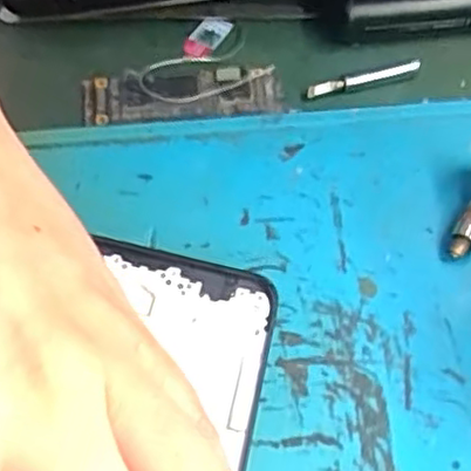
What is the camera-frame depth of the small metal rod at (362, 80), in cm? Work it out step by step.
Opposite edges: (304, 93), (420, 66)
Physical size parallel to the image plane ~ 3.9 cm
Size in pixels = sqrt((420 - 304)**2 + (93 - 66)**2) = 119 px
Focal length ~ 760 px
Depth = focal length * physical size / size in pixels = 760 * 3.9 / 119 = 24.9 cm
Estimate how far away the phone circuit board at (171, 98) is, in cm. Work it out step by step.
Opposite edges: (81, 99), (280, 84)
Physical size parallel to the image plane ~ 6.4 cm
Size in pixels = sqrt((280 - 81)**2 + (99 - 84)**2) = 200 px
Depth = focal length * physical size / size in pixels = 760 * 6.4 / 200 = 24.3 cm
